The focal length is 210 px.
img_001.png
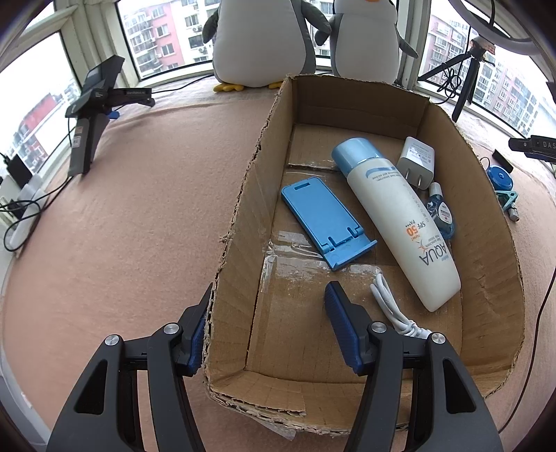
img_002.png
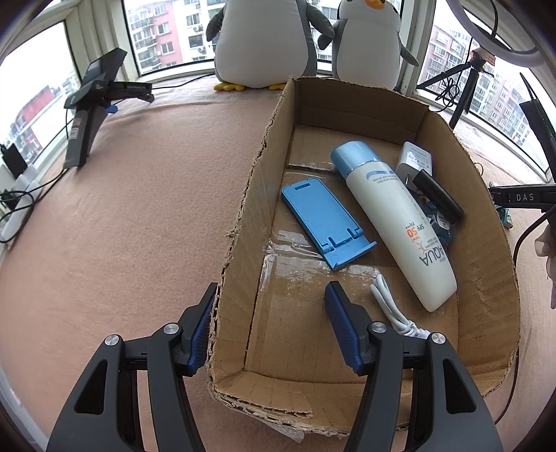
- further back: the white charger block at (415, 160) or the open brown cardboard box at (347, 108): the open brown cardboard box
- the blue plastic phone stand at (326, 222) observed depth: 14.6 centimetres
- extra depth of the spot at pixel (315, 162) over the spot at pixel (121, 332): 7.2 centimetres
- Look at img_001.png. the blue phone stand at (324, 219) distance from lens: 14.7 centimetres
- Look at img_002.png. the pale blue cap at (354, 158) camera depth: 15.1 centimetres
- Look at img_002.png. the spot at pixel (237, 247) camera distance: 8.1 centimetres
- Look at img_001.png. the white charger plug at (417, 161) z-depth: 14.7 centimetres
